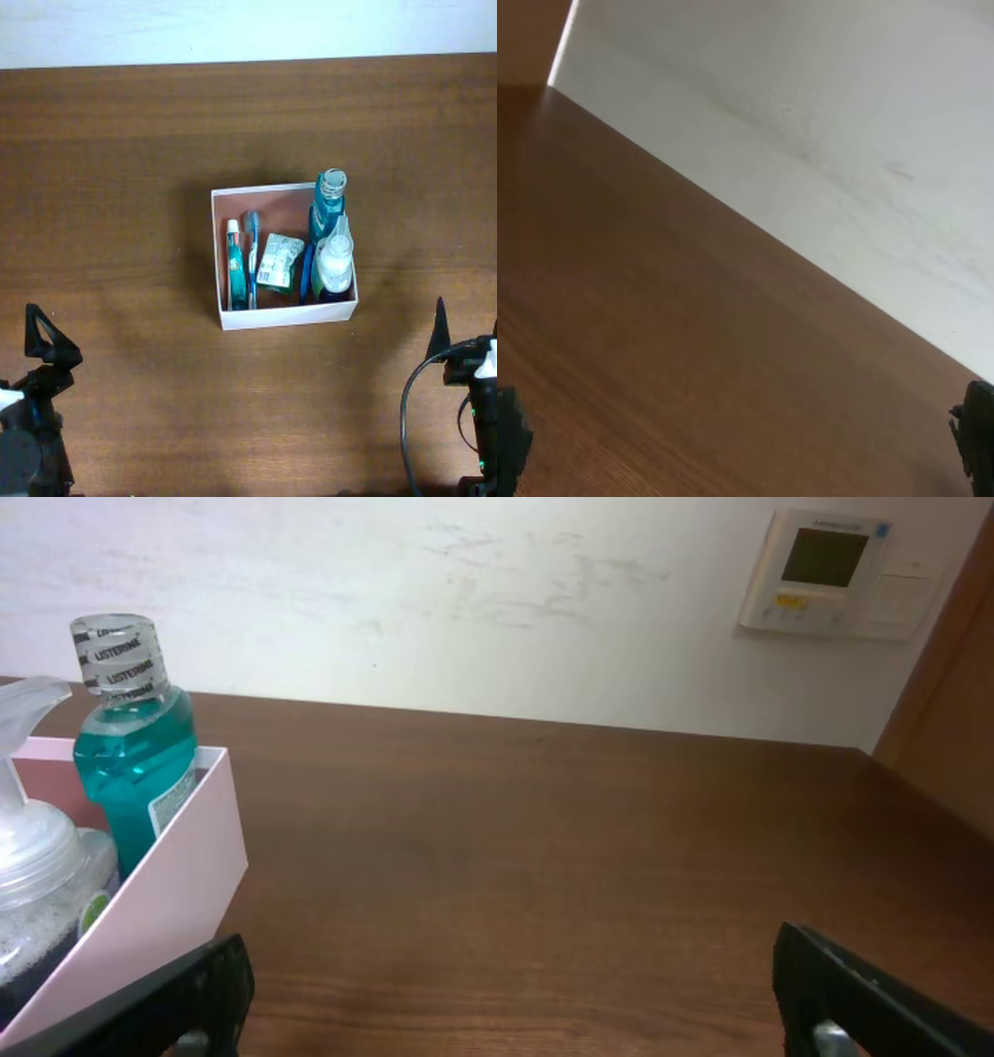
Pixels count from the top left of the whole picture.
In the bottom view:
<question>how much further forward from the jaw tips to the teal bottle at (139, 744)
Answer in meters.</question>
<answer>about 0.146 m</answer>
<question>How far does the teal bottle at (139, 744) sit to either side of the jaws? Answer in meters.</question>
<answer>left by 0.166 m</answer>
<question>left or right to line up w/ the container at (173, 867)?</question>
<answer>left</answer>
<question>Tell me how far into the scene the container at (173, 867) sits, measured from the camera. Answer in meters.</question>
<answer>about 0.242 m</answer>
